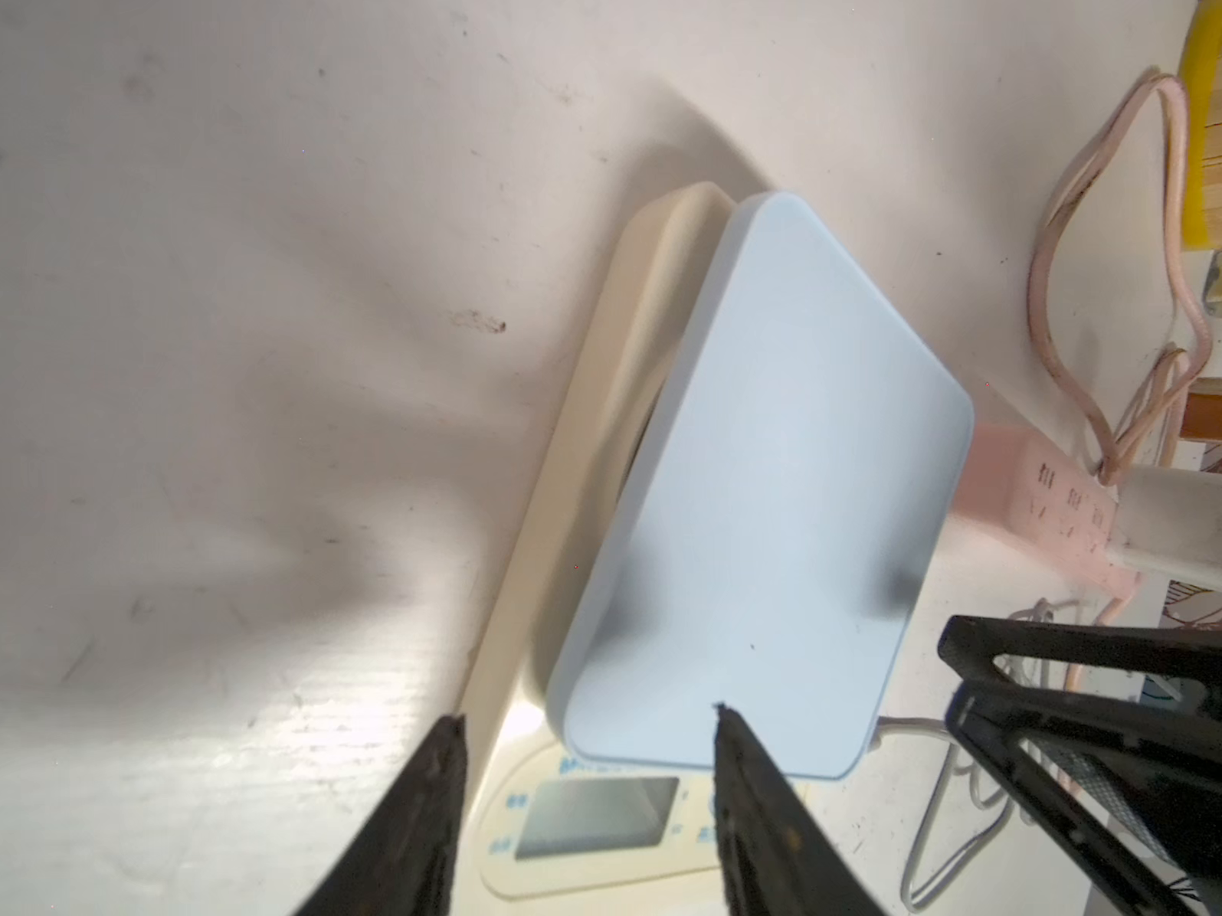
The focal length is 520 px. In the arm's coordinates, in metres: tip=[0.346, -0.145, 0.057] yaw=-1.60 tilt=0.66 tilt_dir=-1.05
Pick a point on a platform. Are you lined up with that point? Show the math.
Platform: pixel (765, 490)
Spot straight below the gripper: (556, 709)
Gap right in the picture: about 0.055 m
Gap up in the picture: about 0.037 m
Picture right, in the arm's axes = (cos(yaw), sin(yaw)) = (cos(-1.60), sin(-1.60)) = (-0.029, -1.000)
Picture up, in the arm's axes = (-sin(yaw), cos(yaw)) = (1.000, -0.029)
Move = gap right * picture right + gap up * picture up = 0.055 * (-0.029, -1.000) + 0.037 * (1.000, -0.029) = (0.035, -0.056) m
New position = tip + move = (0.346, -0.145) + (0.035, -0.056) = (0.381, -0.201) m
Distance to move = sqrt(0.035^2 + (-0.056)^2) = 0.066 m
Lined up (within 0.02 m)? 0.066 >= 0.02, so no
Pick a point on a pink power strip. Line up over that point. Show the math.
Pink power strip: pixel (1027, 506)
Spot straight below the gripper: (556, 709)
Gap right in the picture: about 0.239 m
Gap up in the picture: about 0.006 m
Picture right, in the arm's axes = (cos(yaw), sin(yaw)) = (cos(-1.60), sin(-1.60)) = (-0.029, -1.000)
Picture up, in the arm's axes = (-sin(yaw), cos(yaw)) = (1.000, -0.029)
Move = gap right * picture right + gap up * picture up = 0.239 * (-0.029, -1.000) + 0.006 * (1.000, -0.029) = (-0.001, -0.239) m
New position = tip + move = (0.346, -0.145) + (-0.001, -0.239) = (0.345, -0.384) m
Distance to move = sqrt((-0.001)^2 + (-0.239)^2) = 0.239 m
Lined up to begin with (within 0.02 m)? 0.239 >= 0.02, so no
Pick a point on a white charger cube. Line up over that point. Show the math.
White charger cube: pixel (1193, 531)
Spot straight below the gripper: (556, 709)
Gap right in the picture: about 0.358 m
Gap up in the picture: about -0.017 m, after correcting for the viewing angle (in raw pixels, the point is above the landing spot)
Picture right, in the arm's axes = (cos(yaw), sin(yaw)) = (cos(-1.60), sin(-1.60)) = (-0.029, -1.000)
Picture up, in the arm's axes = (-sin(yaw), cos(yaw)) = (1.000, -0.029)
Move = gap right * picture right + gap up * picture up = 0.358 * (-0.029, -1.000) + (-0.017) * (1.000, -0.029) = (-0.027, -0.358) m
New position = tip + move = (0.346, -0.145) + (-0.027, -0.358) = (0.319, -0.503) m
Distance to move = sqrt((-0.027)^2 + (-0.358)^2) = 0.359 m
Lined up to begin with (within 0.02 m)? 0.359 >= 0.02, so no
